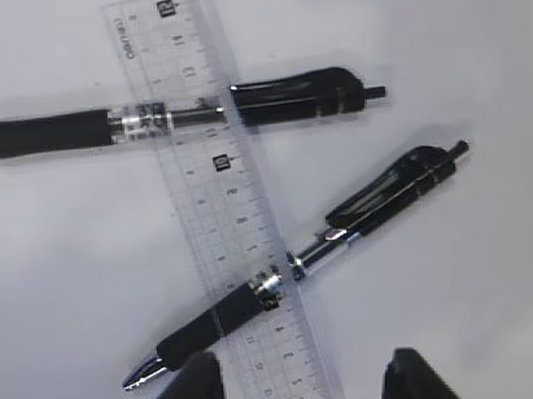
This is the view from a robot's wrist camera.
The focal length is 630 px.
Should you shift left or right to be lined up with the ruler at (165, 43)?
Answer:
Left.
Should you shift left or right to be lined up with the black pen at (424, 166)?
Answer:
Right.
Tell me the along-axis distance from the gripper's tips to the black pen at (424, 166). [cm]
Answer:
11.4 centimeters.
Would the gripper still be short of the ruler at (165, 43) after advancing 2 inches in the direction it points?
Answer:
Yes.
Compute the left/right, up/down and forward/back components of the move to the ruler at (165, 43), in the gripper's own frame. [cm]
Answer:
Left by 4.1 centimeters, then up by 4.5 centimeters, then forward by 11.4 centimeters.
